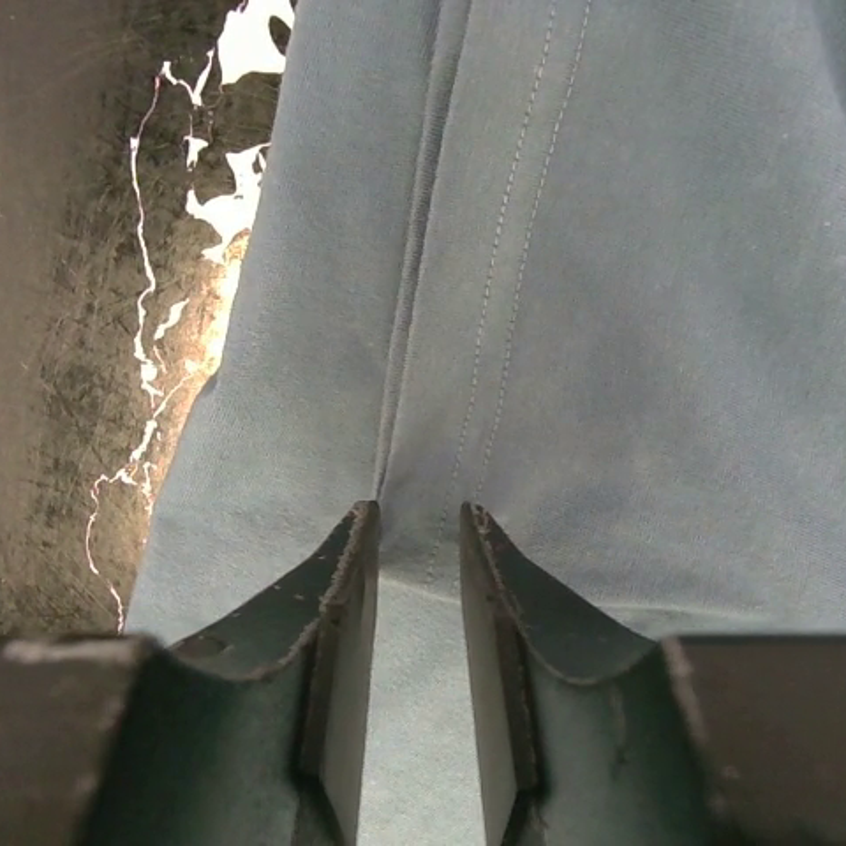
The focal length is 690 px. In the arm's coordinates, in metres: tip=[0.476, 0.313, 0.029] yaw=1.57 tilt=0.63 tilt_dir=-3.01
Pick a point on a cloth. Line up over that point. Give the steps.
Cloth: at (612, 272)
Going straight down, the gripper lands at: (419, 509)
Offset right in the picture ≈ 0.039 m
Offset up in the picture ≈ 0.051 m
Picture right, in the arm's axes = (cos(yaw), sin(yaw)) = (cos(1.57), sin(1.57)) = (0.001, 1.000)
Picture up, in the arm's axes = (-sin(yaw), cos(yaw)) = (-1.000, 0.001)
Move = offset right × picture right + offset up × picture up = 0.039 × (0.001, 1.000) + 0.051 × (-1.000, 0.001) = (-0.051, 0.039) m
New position = tip + move = (0.476, 0.313) + (-0.051, 0.039) = (0.425, 0.352) m
Length of the move = √((-0.051)² + 0.039²) = 0.064 m
Lined up to begin with (within 0.02 m)? 0.064 ≥ 0.02, so no
